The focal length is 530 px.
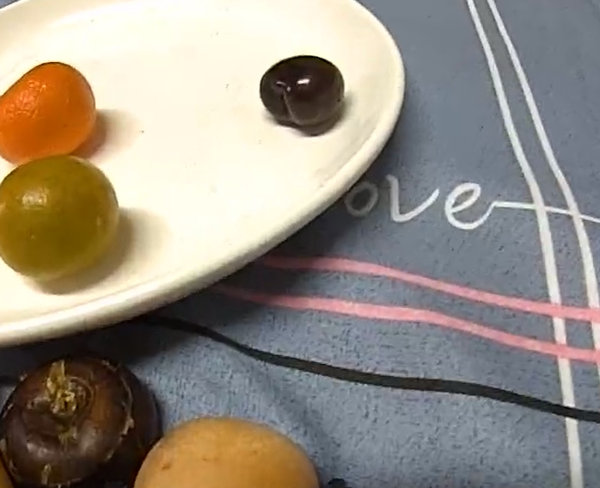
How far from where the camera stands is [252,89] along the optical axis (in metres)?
0.22

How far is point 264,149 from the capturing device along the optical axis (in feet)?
0.65

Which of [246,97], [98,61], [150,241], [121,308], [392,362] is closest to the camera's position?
[121,308]

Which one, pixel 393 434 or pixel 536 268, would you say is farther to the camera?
pixel 536 268

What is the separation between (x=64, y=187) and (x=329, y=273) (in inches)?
3.22

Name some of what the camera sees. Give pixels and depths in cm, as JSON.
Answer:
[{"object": "white oval plate", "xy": [278, 14], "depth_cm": 25.1}, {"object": "orange tangerine", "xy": [42, 112], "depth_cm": 17.5}, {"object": "green-yellow citrus", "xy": [53, 216], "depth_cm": 13.5}]

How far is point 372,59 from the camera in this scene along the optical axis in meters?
0.20

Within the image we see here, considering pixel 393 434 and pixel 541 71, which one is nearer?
pixel 393 434

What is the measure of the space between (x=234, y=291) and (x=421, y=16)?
0.20 m

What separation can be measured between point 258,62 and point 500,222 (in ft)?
0.43

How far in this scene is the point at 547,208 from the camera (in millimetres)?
173

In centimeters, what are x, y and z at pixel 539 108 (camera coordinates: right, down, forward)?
(10.5, -6.4, 21.2)

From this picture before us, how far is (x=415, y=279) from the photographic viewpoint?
15.7 centimetres

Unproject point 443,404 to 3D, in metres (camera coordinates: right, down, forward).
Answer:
(0.038, 0.040, 0.130)

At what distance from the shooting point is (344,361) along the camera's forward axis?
141 millimetres

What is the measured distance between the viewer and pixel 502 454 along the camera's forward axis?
120 mm

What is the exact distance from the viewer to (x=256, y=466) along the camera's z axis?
98mm

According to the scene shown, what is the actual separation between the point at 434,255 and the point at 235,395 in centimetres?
7.6
